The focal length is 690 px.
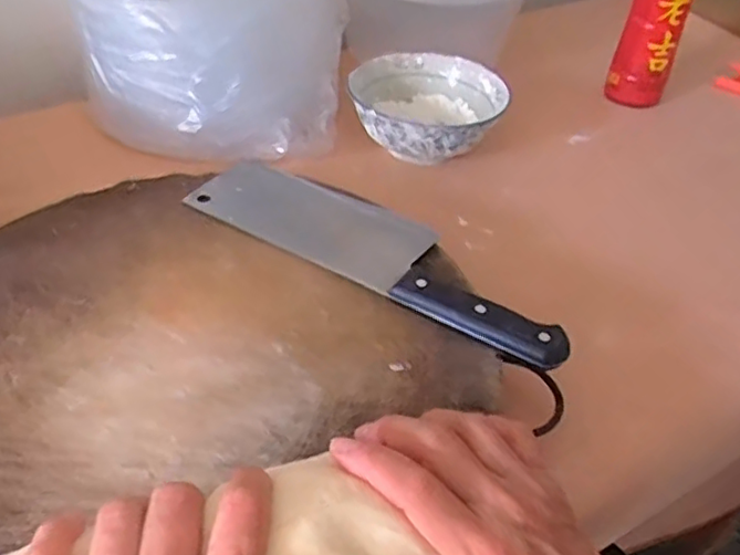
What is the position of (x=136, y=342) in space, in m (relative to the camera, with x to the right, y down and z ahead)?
(-0.139, 0.039, 0.403)

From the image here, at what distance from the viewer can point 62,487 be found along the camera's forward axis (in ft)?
1.08

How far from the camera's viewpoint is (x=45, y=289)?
431 millimetres

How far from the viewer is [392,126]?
0.60m

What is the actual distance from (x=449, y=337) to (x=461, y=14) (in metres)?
0.53

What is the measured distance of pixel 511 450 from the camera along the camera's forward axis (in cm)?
31.9

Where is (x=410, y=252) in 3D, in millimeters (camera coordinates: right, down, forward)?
(28, -17, 477)

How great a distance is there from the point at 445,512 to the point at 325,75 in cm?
46.0

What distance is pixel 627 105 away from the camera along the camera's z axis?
0.79 metres

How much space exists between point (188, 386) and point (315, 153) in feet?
1.05

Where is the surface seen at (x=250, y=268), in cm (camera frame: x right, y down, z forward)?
(-8.1, -0.6, 46.0)

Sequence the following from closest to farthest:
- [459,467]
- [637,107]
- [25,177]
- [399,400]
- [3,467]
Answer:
[459,467] → [3,467] → [399,400] → [25,177] → [637,107]

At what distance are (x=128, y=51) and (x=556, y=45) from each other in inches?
19.06

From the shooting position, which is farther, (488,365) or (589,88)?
(589,88)

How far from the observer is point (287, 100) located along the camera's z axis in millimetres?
618

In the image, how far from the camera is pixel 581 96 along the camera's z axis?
80.6 cm

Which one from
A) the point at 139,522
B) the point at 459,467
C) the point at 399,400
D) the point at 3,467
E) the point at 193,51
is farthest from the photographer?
the point at 193,51

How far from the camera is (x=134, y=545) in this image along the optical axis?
9.82 inches

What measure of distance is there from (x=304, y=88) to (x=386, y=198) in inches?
4.95

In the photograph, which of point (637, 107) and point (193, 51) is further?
point (637, 107)

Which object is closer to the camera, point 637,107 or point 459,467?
point 459,467

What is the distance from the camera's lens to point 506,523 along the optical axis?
28.9 centimetres
